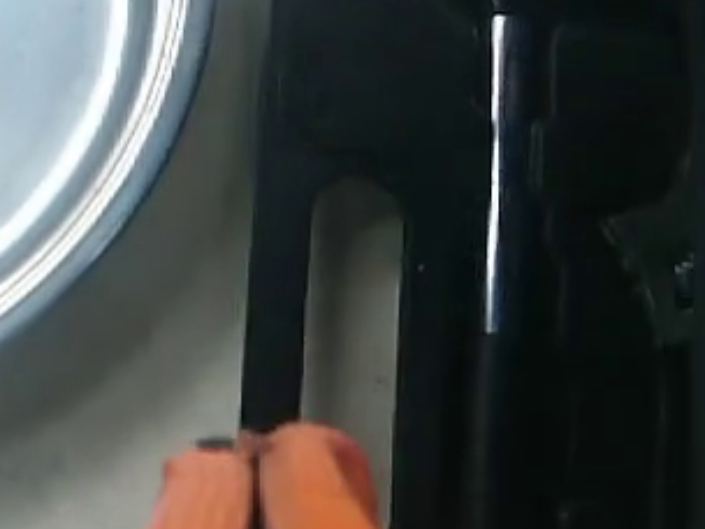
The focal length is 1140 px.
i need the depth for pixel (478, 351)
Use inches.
9.9
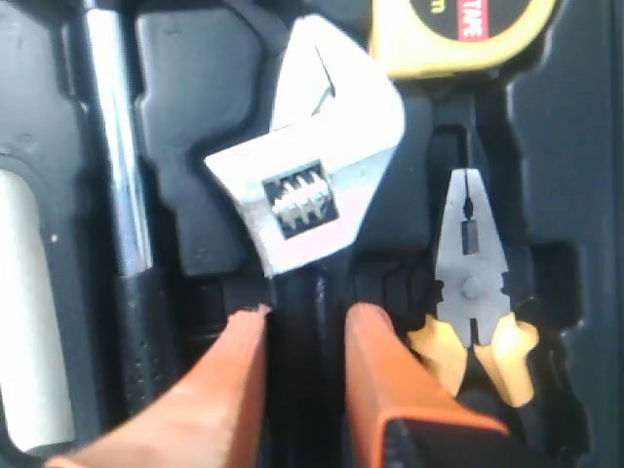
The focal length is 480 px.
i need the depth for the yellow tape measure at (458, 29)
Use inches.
5.7
